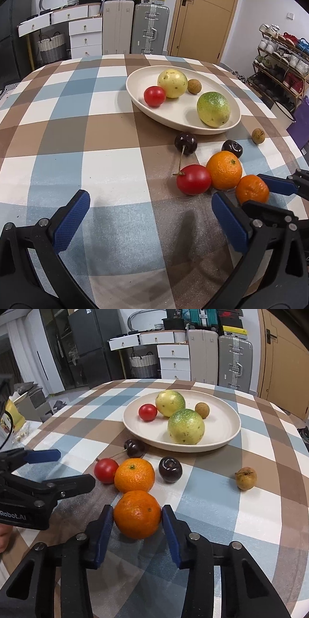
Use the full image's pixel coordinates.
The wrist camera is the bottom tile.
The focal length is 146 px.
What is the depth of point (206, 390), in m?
0.329
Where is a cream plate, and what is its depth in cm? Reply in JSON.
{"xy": [223, 423], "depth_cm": 21.1}
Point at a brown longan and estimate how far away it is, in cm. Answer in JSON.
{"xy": [246, 478], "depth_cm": 12.2}
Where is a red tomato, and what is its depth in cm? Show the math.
Location: (106, 470)
Edges: (101, 482), (108, 458)
Size in the image = √((108 - 101)² + (482 - 458)²) = 25 px
Actual size ≈ 2.9 cm
Depth = focal length · actual size / size in the image = 146 · 2.9 / 25 = 16.9 cm
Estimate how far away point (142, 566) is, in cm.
11.0
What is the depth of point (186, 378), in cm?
128.6
